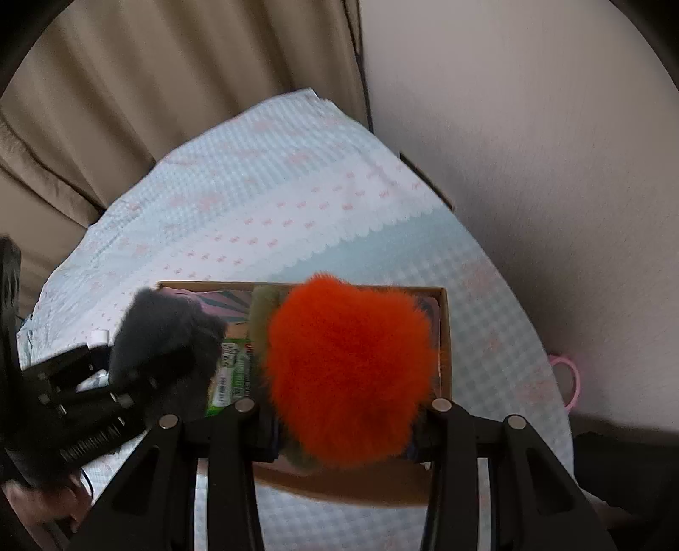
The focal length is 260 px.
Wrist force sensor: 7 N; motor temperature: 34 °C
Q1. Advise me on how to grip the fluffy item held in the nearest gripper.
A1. Squeeze it gently, since it's soft.

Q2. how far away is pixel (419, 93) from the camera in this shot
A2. 17.2 inches

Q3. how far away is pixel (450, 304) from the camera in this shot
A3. 11.5 inches

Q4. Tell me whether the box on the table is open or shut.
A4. The box is open at the top.

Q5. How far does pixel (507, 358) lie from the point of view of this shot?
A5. 9.8 inches

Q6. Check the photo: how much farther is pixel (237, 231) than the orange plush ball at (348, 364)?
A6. 13.1 inches

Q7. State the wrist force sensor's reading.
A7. 7 N

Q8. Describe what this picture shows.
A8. A black gripper holds a fluffy orange object over an open box on a table with a pale blue patterned cloth, while another black gripper at the left holds something dark grey and fuzzy.

